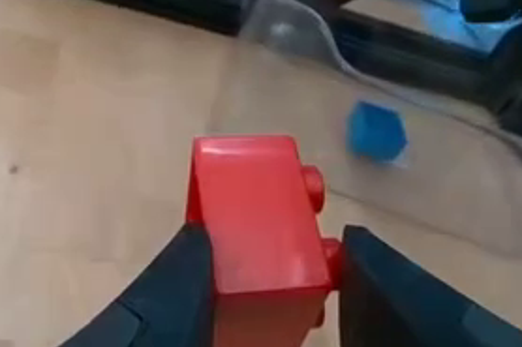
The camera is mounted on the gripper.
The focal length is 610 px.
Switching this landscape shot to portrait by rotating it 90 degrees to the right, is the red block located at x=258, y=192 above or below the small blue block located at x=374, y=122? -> above
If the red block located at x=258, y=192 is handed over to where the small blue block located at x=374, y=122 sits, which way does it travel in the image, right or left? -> right
